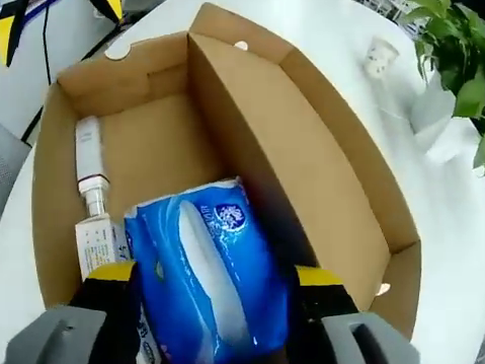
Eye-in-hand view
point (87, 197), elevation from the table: 1 inch
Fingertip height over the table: 2 inches
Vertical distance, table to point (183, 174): 0 inches
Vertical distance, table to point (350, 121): 2 inches
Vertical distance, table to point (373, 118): 0 inches
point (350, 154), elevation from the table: 1 inch
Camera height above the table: 8 inches
